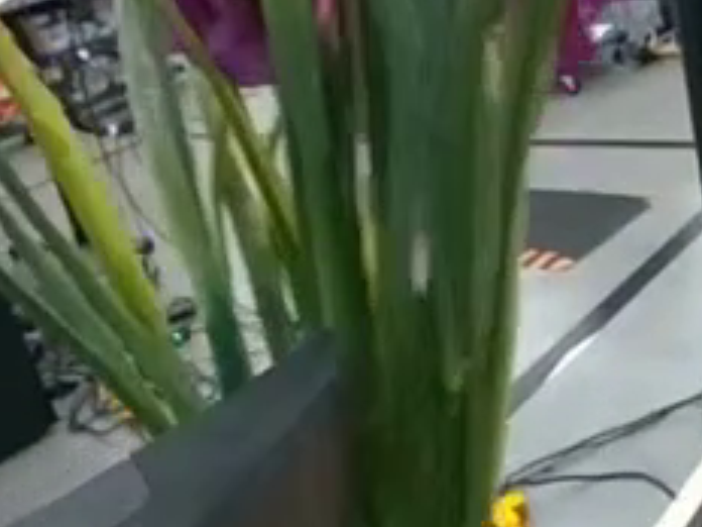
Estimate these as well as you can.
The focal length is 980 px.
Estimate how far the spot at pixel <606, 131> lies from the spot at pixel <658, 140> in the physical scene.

0.27m

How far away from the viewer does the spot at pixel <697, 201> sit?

2.75m

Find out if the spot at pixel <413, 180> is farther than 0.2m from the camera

no

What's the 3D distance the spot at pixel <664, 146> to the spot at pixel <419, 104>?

3.29m

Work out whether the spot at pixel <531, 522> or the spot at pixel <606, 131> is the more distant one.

the spot at pixel <606, 131>

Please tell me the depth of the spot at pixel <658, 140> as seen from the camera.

3.28m

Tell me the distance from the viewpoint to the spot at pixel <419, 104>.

0.11m

